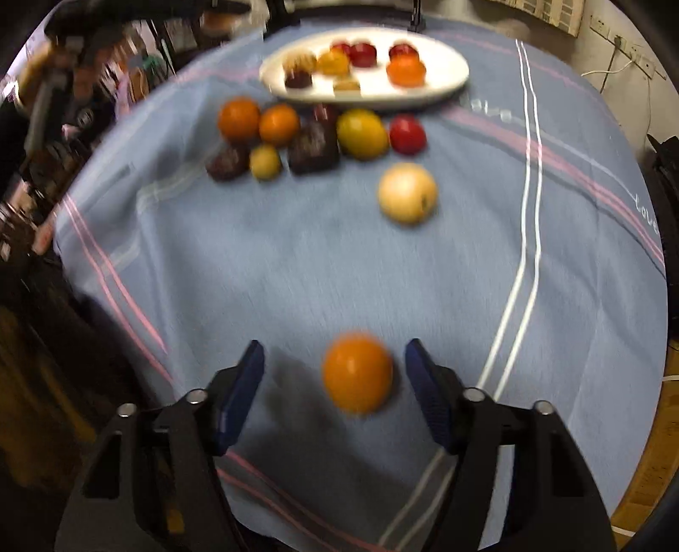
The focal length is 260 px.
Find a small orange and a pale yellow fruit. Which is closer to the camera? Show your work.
Small orange: at (357, 373), depth ≈ 10.9 cm
Pale yellow fruit: at (408, 193), depth ≈ 14.5 cm
Comparison: 10.9 < 14.5
Answer: small orange
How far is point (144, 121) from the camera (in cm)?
31.0
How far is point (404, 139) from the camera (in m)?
0.174
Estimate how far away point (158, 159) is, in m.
0.243
